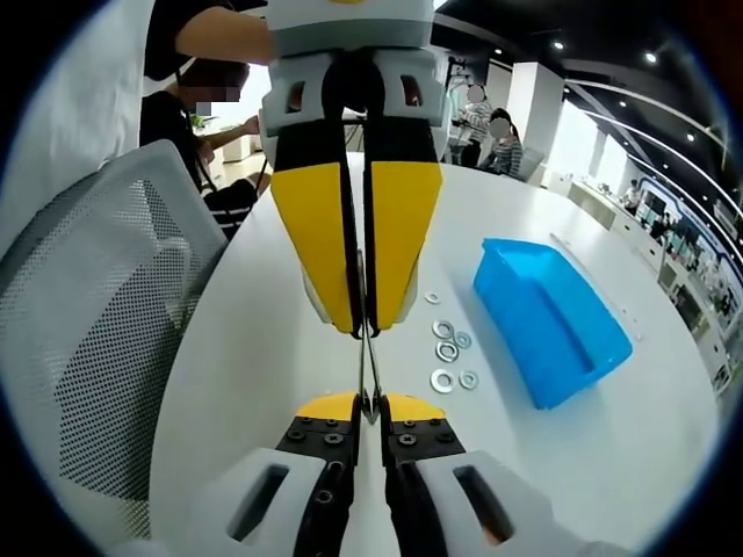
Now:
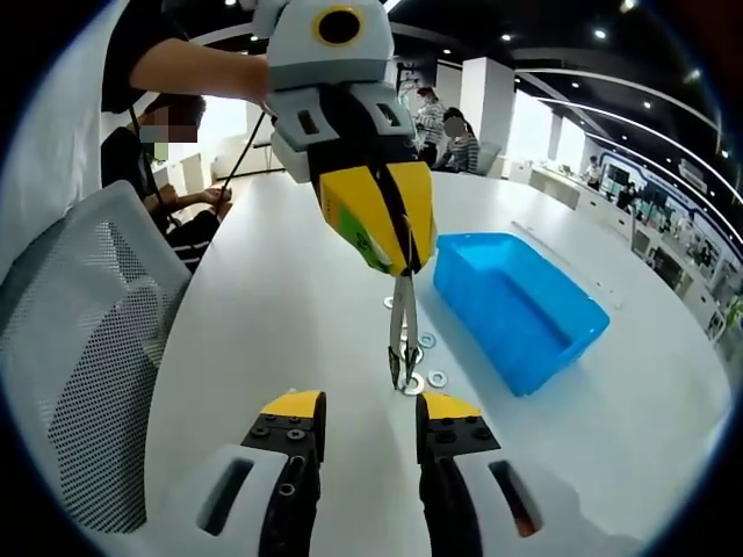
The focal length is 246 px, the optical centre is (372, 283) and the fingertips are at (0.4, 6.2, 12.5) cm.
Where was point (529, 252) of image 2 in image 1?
[567, 267]
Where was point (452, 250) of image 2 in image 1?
[496, 254]
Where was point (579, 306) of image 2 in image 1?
[605, 330]
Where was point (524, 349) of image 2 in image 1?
[550, 364]
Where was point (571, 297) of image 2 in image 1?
[599, 319]
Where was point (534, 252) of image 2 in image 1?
[571, 268]
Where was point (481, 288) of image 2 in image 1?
[518, 296]
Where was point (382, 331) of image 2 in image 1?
[422, 324]
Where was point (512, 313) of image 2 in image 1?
[544, 326]
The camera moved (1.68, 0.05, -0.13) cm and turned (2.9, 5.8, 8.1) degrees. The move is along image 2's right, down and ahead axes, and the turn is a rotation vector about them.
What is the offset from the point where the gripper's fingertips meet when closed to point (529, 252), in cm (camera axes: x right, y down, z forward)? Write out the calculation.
In image 1: (567, 267)
Lens distortion: too large to triangulate
Estimated depth ≈ 24.1 cm
Right of the camera ≈ 18.2 cm
Down from the camera ≈ -3.6 cm
From the fingertips = (right, down, depth) − fingertips = (18.2, -3.6, 24.1) − (0.4, 6.2, 12.5) = (17.8, -9.8, 11.6) cm
Would closing now pinch that exact spot? no
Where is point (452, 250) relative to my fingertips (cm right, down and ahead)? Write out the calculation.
In image 1: (496, 254)
Lens distortion: too large to triangulate
Estimated depth ≈ 21.1 cm
Right of the camera ≈ 7.1 cm
Down from the camera ≈ -3.0 cm
From the fingertips = (right, down, depth) − fingertips = (7.1, -3.0, 21.1) − (0.4, 6.2, 12.5) = (6.7, -9.2, 8.6) cm
Would closing now pinch that exact spot? no
